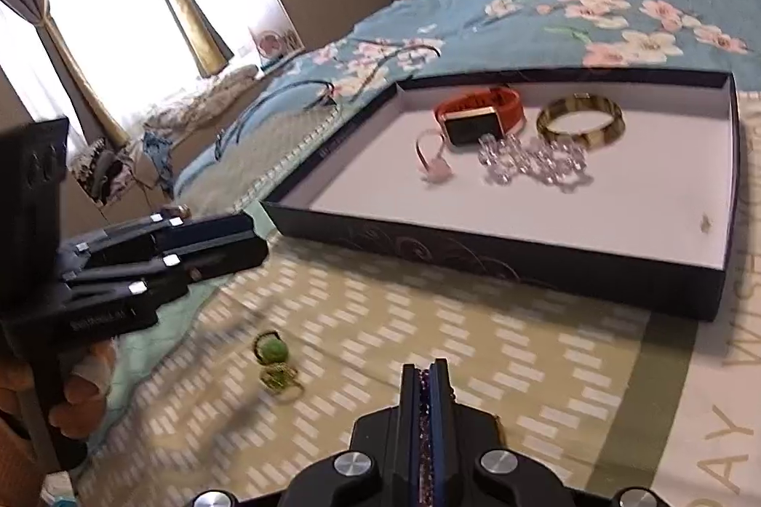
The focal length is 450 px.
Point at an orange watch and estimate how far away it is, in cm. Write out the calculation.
Position in the image: (471, 116)
Edges: (440, 126), (523, 107)
Apparent size = sqrt((523 - 440)^2 + (126 - 107)^2) = 85 px
Actual size: about 6.2 cm
Distance from the camera = focal length * actual size / apparent size = 450 * 6.2 / 85 = 32.8 cm
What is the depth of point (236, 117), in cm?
211.1
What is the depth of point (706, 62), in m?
0.423
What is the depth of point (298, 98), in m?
0.910
